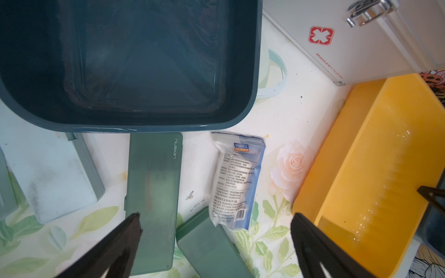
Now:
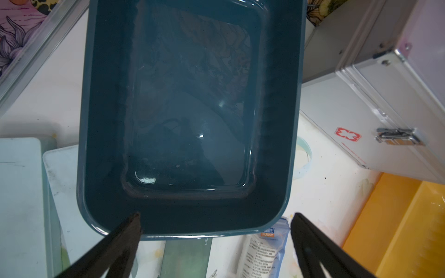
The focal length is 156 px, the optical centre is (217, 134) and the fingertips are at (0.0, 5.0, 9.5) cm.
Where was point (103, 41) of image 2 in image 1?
out of view
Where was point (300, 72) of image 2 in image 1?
out of view
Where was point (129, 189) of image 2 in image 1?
[72, 93]
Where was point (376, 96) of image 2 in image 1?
out of view
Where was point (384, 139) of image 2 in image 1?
[356, 18]
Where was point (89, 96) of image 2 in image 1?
out of view
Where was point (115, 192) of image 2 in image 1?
[52, 90]
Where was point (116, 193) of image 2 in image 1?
[54, 92]
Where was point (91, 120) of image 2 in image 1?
out of view
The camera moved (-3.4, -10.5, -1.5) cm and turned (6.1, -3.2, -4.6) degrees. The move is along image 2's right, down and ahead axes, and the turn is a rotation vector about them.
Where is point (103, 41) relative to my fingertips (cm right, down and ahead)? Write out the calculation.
In image 1: out of view, so can't triangulate
Depth by eye ≈ 17.6 cm
Right of the camera ≈ -12.9 cm
Down from the camera ≈ -9.8 cm
From the fingertips = (right, down, depth) - fingertips = (-12.9, -9.8, 17.6) - (0.0, 5.0, 9.5) = (-12.9, -14.8, 8.1) cm
Between the fingers? no
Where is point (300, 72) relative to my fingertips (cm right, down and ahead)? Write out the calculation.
In image 1: out of view, so can't triangulate
Depth by eye ≈ 21.0 cm
Right of the camera ≈ 11.2 cm
Down from the camera ≈ -7.8 cm
From the fingertips = (right, down, depth) - fingertips = (11.2, -7.8, 21.0) - (0.0, 5.0, 9.5) = (11.2, -12.8, 11.5) cm
Between the fingers? no
